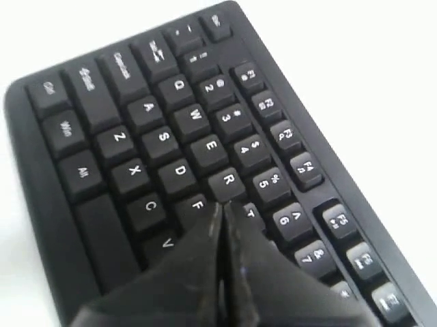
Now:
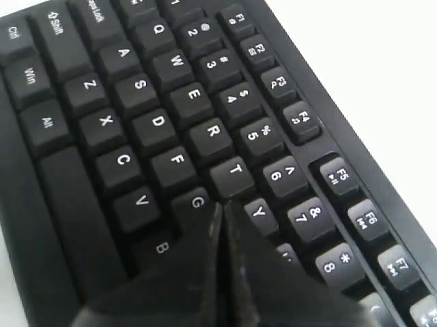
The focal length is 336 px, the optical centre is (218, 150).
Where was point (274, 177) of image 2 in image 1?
[282, 222]
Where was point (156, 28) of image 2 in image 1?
[177, 84]
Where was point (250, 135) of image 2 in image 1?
[262, 183]
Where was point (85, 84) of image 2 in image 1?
[115, 136]
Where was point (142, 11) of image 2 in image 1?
[163, 67]
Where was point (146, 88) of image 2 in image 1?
[169, 140]
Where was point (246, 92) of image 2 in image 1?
[257, 143]
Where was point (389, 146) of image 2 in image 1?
[383, 187]
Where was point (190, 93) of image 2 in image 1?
[208, 145]
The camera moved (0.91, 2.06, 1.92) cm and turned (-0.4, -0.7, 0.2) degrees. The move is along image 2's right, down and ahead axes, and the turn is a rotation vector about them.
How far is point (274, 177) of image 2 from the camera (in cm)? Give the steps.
In image 1: (282, 222)
Lens distortion: small
With the camera's turn undone = (282, 222) rotated by (0.4, 0.7, -0.2) degrees = (286, 219)
Parallax in y = 219 - 177 = 42 px
Pixels from centre = 219 - 150 = 69 px
Depth = (focal length · move down - pixels from centre · move ahead) / parallax = (336 · 2.06 - 69 · 1.92) / 42 = (692.16 - 132.48) / 42 = 559.68 / 42 = 13.3 cm
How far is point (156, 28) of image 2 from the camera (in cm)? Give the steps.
In image 1: (177, 84)
Lens distortion: small
With the camera's turn undone = (177, 84) rotated by (0.4, 0.7, -0.2) degrees = (181, 82)
Parallax in y = 82 - 28 = 54 px
Pixels from centre = 82 - 150 = -68 px
Depth = (focal length · move down - pixels from centre · move ahead) / parallax = (336 · 2.06 - (-68) · 1.92) / 54 = (692.16 - (-130.56)) / 54 = 822.72 / 54 = 15.2 cm
